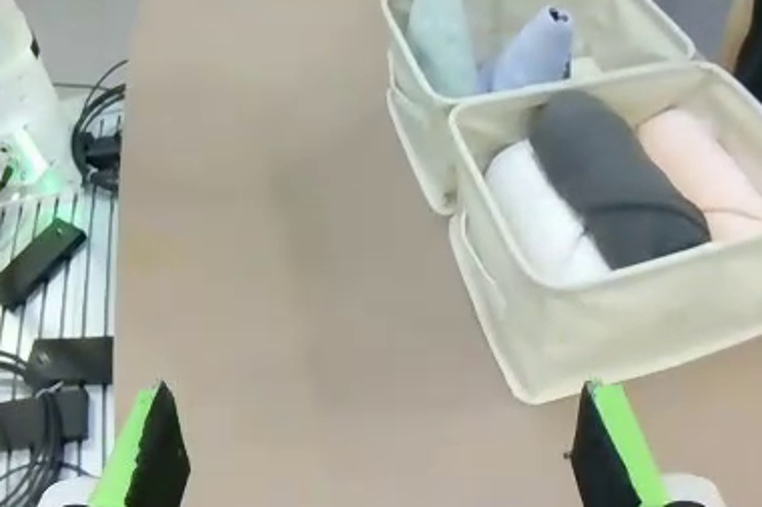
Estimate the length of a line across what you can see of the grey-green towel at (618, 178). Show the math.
Real size ~ 7.4 cm
Endpoints: (577, 213), (647, 156)
Size in pixels = sqrt((647 - 577)**2 + (213 - 156)**2) = 90 px
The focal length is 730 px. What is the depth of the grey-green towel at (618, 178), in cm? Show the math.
Distance = focal length * real size / size in pixels = 730 * 7.4 / 90 = 60.0 cm
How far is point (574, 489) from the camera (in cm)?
50.9
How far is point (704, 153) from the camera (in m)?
0.643
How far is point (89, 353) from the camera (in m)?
0.795
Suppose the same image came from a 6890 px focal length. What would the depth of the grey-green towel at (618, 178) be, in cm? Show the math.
Distance = focal length * real size / size in pixels = 6890 * 7.4 / 90 = 566.5 cm
